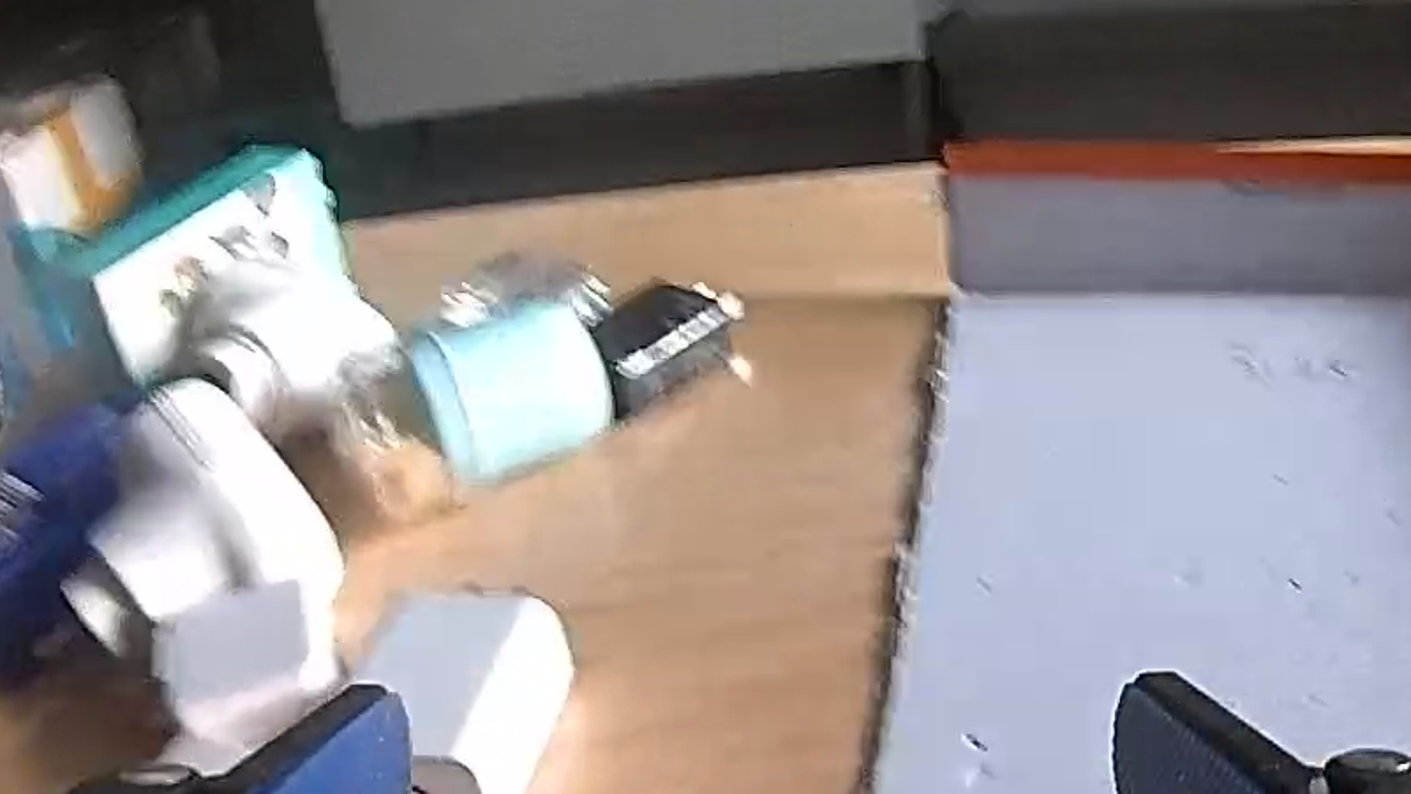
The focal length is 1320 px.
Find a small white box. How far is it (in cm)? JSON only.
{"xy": [482, 671], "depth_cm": 26.5}
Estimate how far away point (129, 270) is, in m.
0.375
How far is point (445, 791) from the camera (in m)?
0.248
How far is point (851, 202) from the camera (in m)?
0.508
